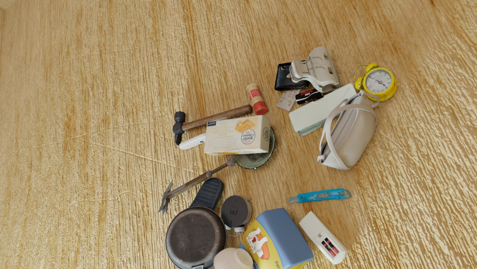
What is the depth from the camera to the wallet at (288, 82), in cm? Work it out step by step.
Edge pixels: (274, 82), (309, 82)
Real size across the line of sight ≈ 10.6 cm
Size in the image = 309 - 274 = 35 px
Focal length ≈ 340 px
Depth = focal length × real size / size in the image = 340 × 10.6 / 35 = 103.0 cm
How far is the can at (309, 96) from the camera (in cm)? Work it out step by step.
Edge pixels: (295, 100), (321, 92)
Real size across the line of sight ≈ 8.0 cm
Size in the image = √((321 - 295)² + (100 - 92)²) = 27 px
Depth = focal length × real size / size in the image = 340 × 8.0 / 27 = 100.7 cm
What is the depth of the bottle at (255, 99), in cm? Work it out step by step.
Edge pixels: (250, 84), (263, 114)
Real size across the line of sight ≈ 10.8 cm
Size in the image = √((263 - 250)² + (114 - 84)²) = 33 px
Depth = focal length × real size / size in the image = 340 × 10.8 / 33 = 111.3 cm
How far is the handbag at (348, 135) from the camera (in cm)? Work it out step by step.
Edge pixels: (363, 90), (331, 167)
Real size across the line of sight ≈ 20.2 cm
Size in the image = √((363 - 331)² + (167 - 90)²) = 83 px
Depth = focal length × real size / size in the image = 340 × 20.2 / 83 = 82.7 cm
